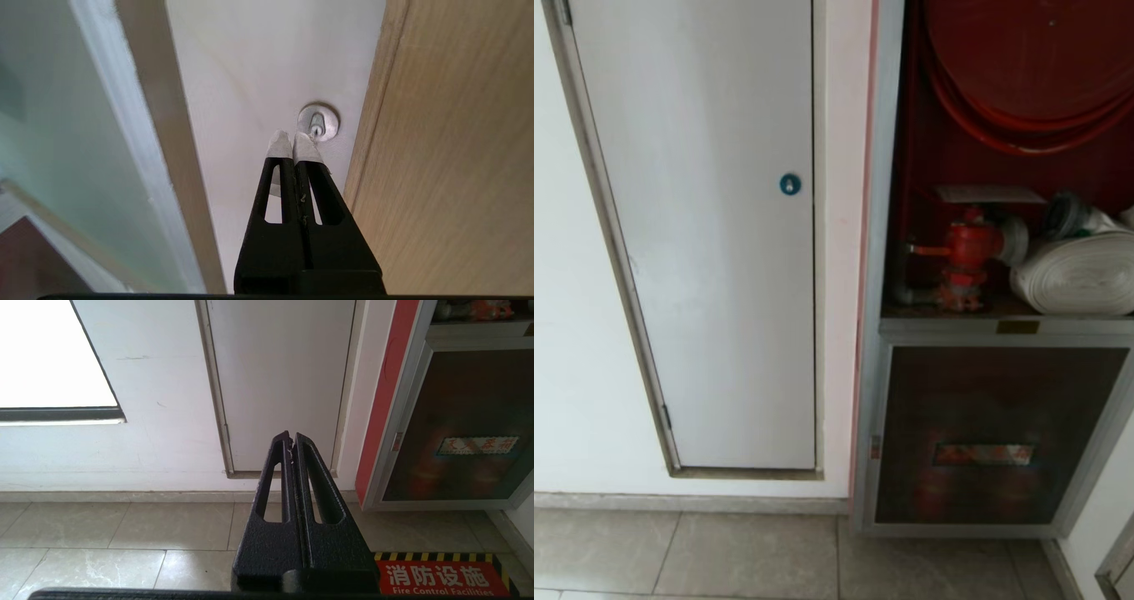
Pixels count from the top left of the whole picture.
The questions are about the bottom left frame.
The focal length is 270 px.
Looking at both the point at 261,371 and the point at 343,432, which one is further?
the point at 343,432

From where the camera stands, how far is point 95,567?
1264 mm

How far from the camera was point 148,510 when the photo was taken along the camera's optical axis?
1508mm

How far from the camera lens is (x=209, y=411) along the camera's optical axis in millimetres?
1162

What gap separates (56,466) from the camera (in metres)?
1.410

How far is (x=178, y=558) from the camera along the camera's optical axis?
128.3 centimetres

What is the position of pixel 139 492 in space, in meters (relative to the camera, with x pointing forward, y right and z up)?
(1.512, -0.741, -0.226)

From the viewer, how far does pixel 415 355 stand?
0.803m

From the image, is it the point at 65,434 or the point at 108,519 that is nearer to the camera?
the point at 65,434

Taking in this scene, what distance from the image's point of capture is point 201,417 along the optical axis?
3.885 feet

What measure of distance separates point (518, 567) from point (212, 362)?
157.0 cm

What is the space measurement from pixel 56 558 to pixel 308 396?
1.439 metres

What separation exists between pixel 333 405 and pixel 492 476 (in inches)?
28.35

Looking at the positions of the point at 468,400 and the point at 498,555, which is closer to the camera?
the point at 468,400

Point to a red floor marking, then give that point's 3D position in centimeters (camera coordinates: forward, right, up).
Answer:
[438, 577], at (116.8, 71.8, -54.3)

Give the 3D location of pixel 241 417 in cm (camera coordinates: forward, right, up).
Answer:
(121.3, -13.4, 15.4)

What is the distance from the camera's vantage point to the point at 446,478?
3.722 feet

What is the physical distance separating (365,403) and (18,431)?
1.604 m
